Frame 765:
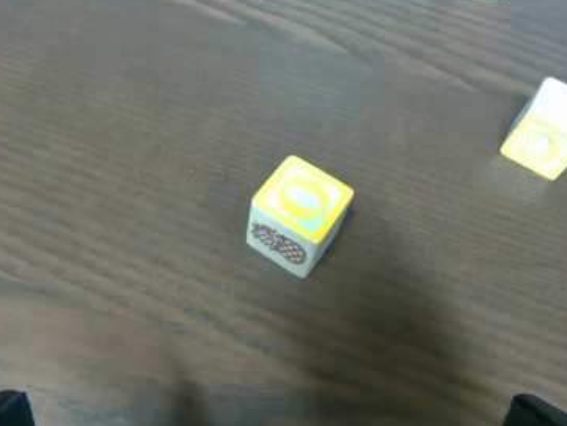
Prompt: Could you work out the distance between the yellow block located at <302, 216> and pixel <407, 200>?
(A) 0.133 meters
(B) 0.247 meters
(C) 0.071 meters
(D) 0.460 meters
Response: (C)

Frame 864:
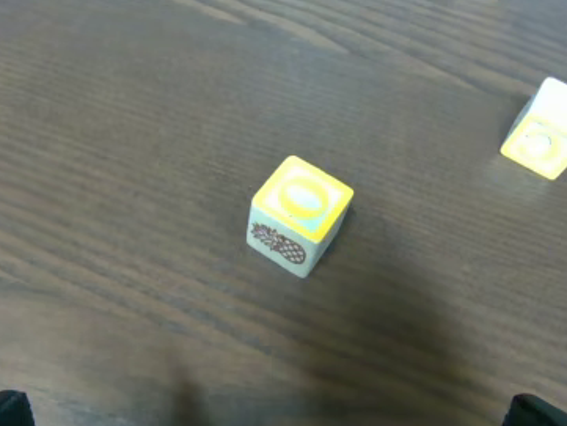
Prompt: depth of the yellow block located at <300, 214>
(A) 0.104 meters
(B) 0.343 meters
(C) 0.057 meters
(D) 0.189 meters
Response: (D)

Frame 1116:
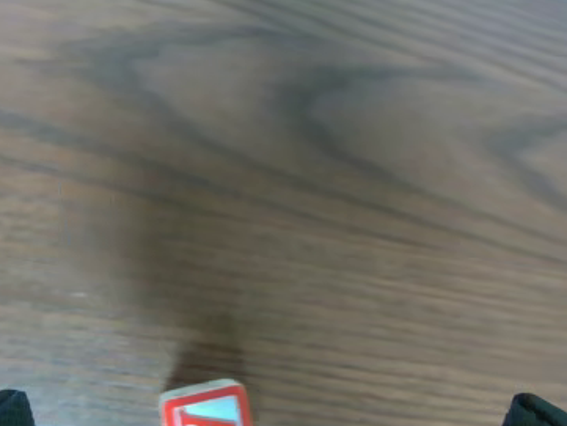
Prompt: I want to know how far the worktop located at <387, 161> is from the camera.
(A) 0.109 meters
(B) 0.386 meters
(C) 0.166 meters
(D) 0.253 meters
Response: (D)

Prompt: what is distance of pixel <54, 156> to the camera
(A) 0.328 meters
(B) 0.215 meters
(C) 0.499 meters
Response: (B)

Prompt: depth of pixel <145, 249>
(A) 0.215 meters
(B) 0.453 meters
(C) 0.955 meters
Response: (A)

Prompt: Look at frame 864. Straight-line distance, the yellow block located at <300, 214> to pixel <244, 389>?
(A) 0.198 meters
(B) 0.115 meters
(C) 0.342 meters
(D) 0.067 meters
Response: (D)

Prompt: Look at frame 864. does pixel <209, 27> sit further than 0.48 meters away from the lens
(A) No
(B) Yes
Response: (A)

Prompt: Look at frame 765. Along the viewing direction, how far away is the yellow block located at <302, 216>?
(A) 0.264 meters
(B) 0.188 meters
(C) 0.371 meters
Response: (B)

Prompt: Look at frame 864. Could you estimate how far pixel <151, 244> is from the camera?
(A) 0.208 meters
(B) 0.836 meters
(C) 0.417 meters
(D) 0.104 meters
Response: (A)

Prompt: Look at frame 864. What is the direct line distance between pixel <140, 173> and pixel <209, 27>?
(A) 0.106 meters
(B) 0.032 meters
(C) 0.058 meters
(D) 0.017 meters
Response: (A)

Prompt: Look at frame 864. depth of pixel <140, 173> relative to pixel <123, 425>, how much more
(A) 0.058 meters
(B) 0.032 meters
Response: (A)

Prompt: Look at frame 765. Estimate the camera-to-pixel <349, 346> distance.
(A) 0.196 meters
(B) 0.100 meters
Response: (A)

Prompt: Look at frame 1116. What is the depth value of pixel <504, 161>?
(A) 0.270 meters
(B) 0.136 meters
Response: (A)

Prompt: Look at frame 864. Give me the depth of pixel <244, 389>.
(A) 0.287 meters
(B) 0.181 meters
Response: (B)

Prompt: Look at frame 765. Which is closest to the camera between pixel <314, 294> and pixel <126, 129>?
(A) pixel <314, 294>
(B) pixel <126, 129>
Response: (A)

